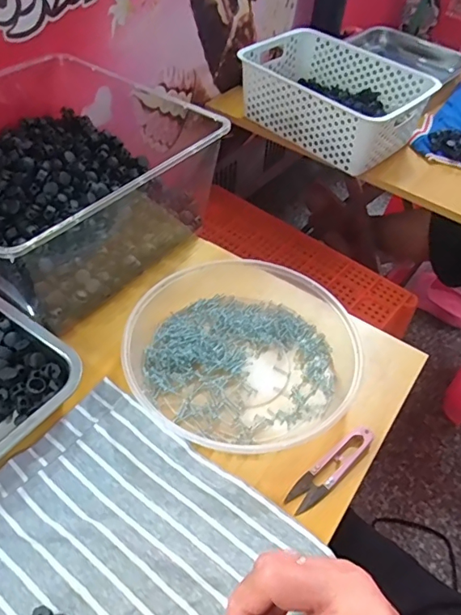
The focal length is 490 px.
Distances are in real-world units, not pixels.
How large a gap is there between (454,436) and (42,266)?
930mm

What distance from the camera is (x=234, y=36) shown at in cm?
92.9

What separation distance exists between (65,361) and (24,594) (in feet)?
0.611

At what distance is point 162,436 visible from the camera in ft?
1.418

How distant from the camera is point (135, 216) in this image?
22.80 inches

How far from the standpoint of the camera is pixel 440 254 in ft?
3.269

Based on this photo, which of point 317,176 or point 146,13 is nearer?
point 146,13

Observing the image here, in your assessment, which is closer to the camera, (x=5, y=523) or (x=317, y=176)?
(x=5, y=523)

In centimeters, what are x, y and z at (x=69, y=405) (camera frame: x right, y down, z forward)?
(-15.2, 9.2, 45.9)

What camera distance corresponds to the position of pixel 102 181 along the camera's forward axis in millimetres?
607

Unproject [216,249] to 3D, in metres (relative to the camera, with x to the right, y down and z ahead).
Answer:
(-0.018, -0.072, 0.609)

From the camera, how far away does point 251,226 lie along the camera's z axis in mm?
1019

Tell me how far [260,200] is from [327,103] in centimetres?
78.6

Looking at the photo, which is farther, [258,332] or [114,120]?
[114,120]

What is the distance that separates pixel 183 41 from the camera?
834 millimetres

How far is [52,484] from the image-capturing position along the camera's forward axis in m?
0.408

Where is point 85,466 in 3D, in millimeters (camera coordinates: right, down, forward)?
(-125, 137, 420)

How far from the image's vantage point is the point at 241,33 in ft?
3.075

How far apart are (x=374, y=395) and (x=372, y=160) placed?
459 mm

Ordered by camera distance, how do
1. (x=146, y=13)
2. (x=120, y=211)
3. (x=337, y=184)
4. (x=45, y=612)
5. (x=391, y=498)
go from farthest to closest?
(x=337, y=184) → (x=391, y=498) → (x=146, y=13) → (x=120, y=211) → (x=45, y=612)

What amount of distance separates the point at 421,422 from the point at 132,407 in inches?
32.33

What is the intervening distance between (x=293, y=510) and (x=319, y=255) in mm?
634

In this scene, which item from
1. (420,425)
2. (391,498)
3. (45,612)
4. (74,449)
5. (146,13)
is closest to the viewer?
(45,612)
